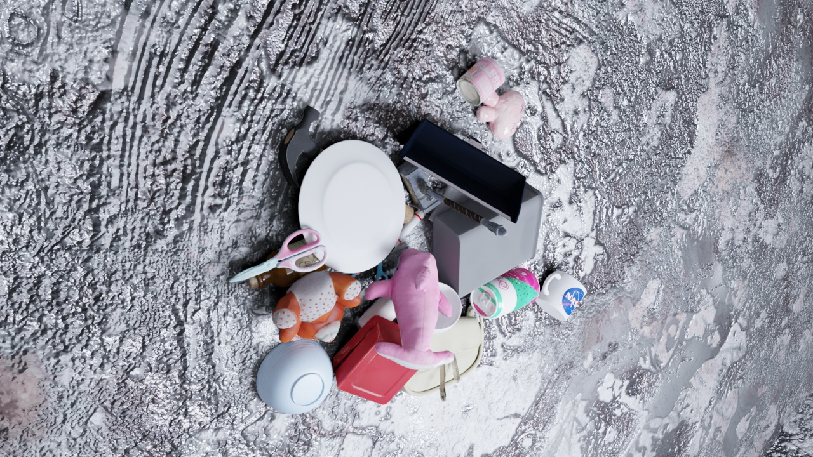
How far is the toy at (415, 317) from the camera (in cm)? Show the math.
Edge pixels: (411, 248), (411, 369)
True size across the view ≈ 22.7 cm
Size in the image = 369 - 248 = 121 px
Focal length ≈ 580 px
Distance from the camera = focal length · true size / size in the image = 580 · 22.7 / 121 = 108.8 cm
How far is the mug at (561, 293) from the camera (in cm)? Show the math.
Edge pixels: (572, 276), (548, 314)
True size across the view ≈ 11.0 cm
Size in the image = √((572 - 548)² + (314 - 276)²) = 45 px
Distance from the camera = focal length · true size / size in the image = 580 · 11.0 / 45 = 141.8 cm
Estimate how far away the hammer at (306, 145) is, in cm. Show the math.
Edge pixels: (302, 115), (408, 222)
True size across the view ≈ 28.1 cm
Size in the image = √((408 - 302)² + (222 - 115)²) = 151 px
Distance from the camera = focal length · true size / size in the image = 580 · 28.1 / 151 = 107.9 cm
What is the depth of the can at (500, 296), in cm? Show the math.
Edge pixels: (474, 311), (536, 278)
True size across the view ≈ 16.0 cm
Size in the image = √((536 - 474)² + (311 - 278)²) = 70 px
Distance from the camera = focal length · true size / size in the image = 580 · 16.0 / 70 = 132.6 cm
